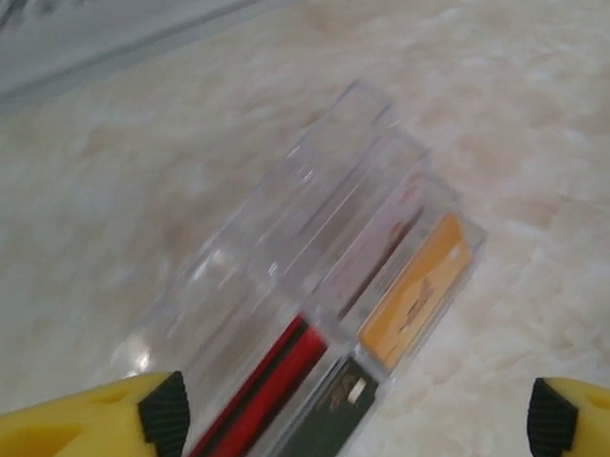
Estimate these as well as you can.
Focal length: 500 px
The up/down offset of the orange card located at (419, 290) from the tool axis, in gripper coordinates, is 0.084m down.
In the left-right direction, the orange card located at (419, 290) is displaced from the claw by 0.034m to the right.
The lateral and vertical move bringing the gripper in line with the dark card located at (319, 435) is 0.019m to the left and 0.132m down.
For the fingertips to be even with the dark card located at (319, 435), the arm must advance 0.103m.
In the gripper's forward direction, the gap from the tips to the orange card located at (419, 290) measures 0.159m.
